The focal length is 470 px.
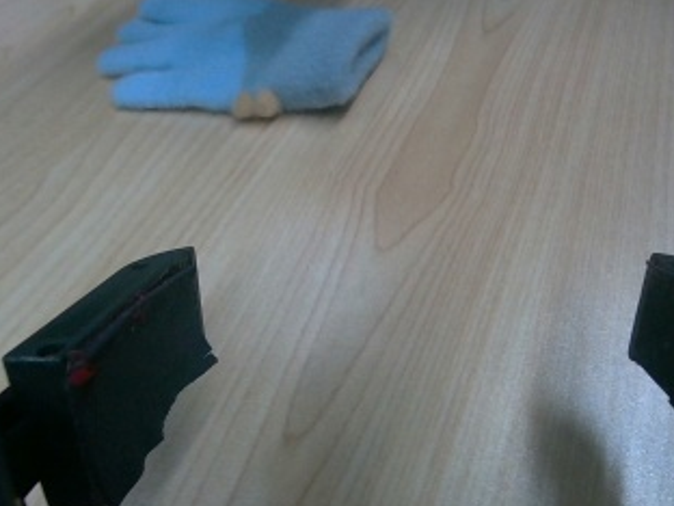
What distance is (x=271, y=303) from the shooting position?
0.444 feet

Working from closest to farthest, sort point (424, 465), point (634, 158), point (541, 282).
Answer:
point (424, 465) < point (541, 282) < point (634, 158)

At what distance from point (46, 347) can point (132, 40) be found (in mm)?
203

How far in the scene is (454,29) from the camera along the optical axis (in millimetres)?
211

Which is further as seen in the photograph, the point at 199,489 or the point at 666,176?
the point at 666,176

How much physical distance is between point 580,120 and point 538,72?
0.032m

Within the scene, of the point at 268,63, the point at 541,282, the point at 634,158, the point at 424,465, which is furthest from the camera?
the point at 268,63

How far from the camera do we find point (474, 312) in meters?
0.125

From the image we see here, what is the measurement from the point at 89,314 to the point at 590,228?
13.1 centimetres

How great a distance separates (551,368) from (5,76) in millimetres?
264

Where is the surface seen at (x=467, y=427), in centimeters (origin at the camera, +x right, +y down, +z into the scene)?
(3.1, 4.1, 10.7)

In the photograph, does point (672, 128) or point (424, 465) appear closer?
point (424, 465)

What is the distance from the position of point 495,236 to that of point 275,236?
0.068m

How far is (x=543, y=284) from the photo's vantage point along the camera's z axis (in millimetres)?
127

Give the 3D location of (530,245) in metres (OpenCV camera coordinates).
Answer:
(0.058, -0.002, 0.135)

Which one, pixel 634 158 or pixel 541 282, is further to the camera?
pixel 634 158

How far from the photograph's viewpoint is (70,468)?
6.6 cm

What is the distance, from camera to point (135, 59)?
0.212 metres

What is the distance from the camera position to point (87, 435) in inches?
2.58

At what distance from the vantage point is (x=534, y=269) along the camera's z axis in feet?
0.427

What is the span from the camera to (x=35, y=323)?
14.2 centimetres

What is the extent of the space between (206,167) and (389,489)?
0.409ft

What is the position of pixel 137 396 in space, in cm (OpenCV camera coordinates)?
(-3.1, 2.2, 7.6)
